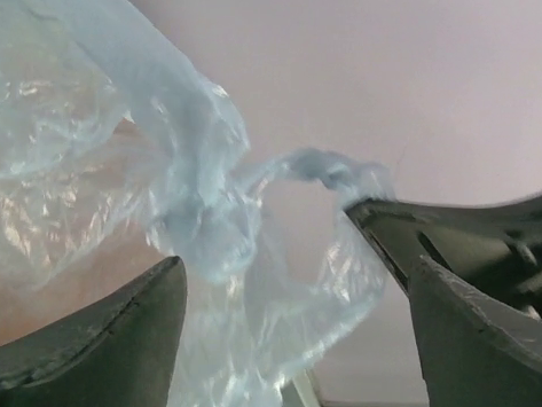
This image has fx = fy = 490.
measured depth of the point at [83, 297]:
9.2 in
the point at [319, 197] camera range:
29.1 in
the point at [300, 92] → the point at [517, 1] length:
11.2 in
